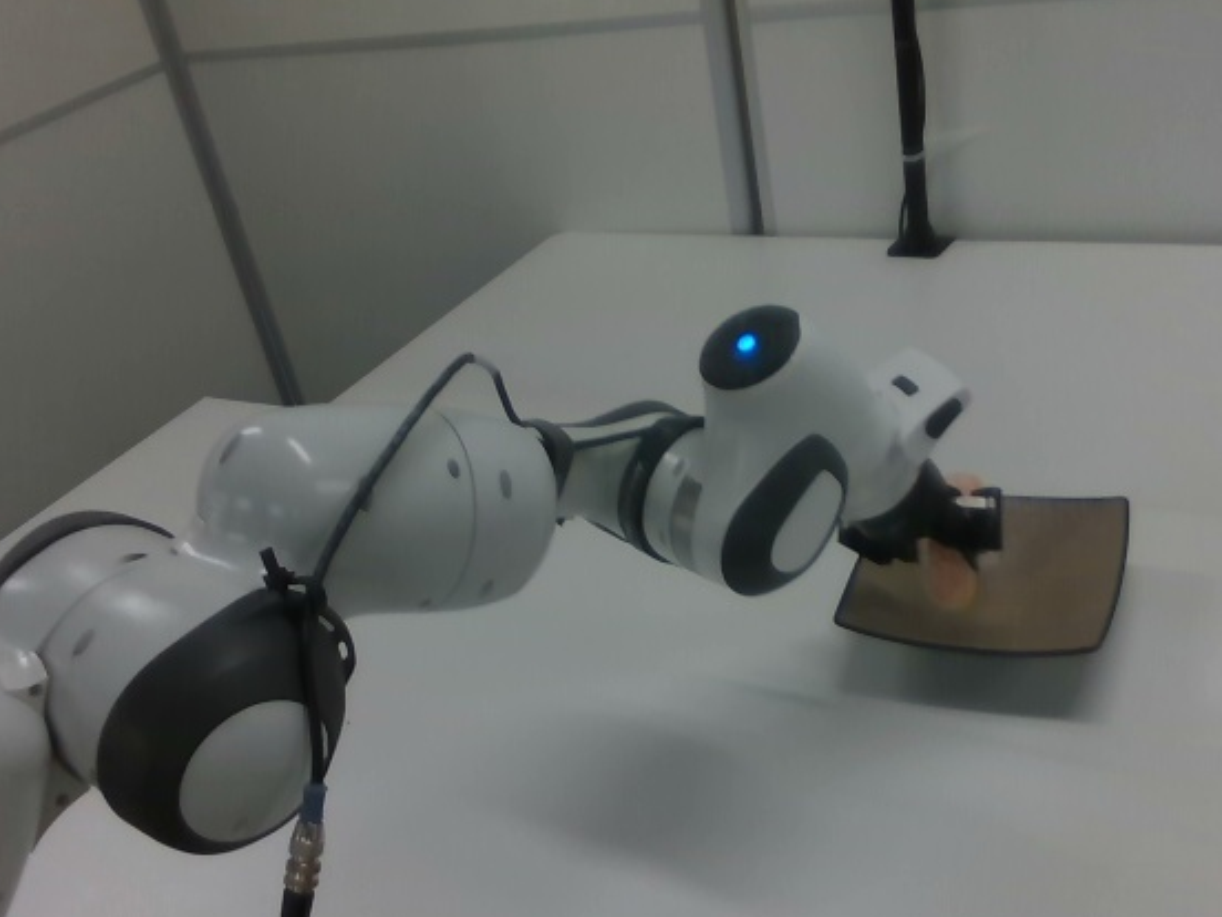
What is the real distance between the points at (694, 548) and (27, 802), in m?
0.421
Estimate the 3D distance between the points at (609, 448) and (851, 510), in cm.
17.8
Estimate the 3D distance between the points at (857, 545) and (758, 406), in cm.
27.6
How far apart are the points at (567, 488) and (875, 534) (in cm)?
25.1
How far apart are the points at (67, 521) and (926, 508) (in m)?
0.579
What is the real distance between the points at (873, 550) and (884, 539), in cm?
8.1
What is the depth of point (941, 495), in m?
0.983
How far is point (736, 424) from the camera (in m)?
0.832
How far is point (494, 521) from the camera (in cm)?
67.0
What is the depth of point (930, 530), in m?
1.009
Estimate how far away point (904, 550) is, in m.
1.051
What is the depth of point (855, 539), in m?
1.061
